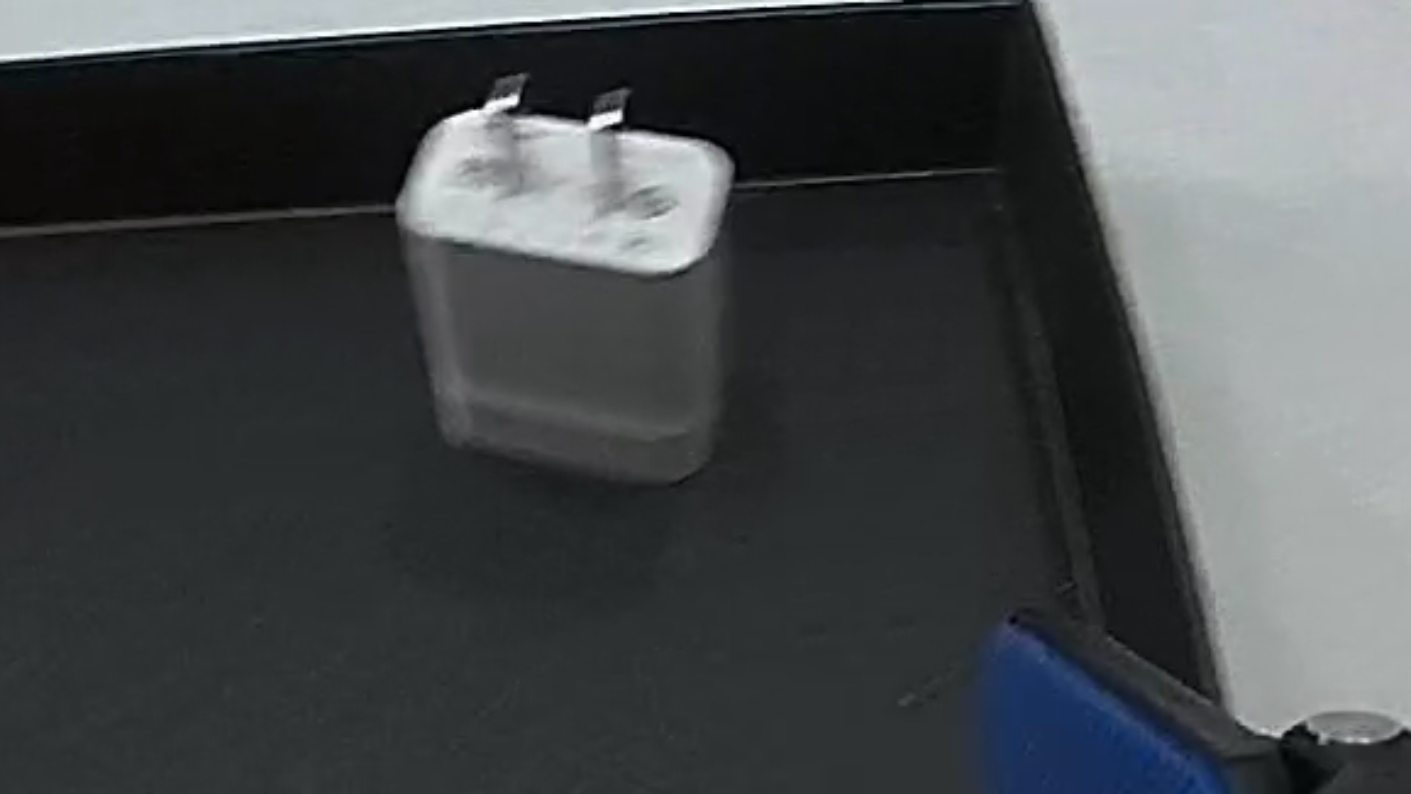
is a 1.8 centimeters opening between the fingers wide enough for the white charger?
Options: No | Yes
No
Without touching the camera, which way should the tray at (362, 775) be moved sideways so that it's centred horizontally in the frame?
Options: left | right
right
Tell me if the white charger is up or down from the tray at (362, 775) in this photo.
Options: down | up
up
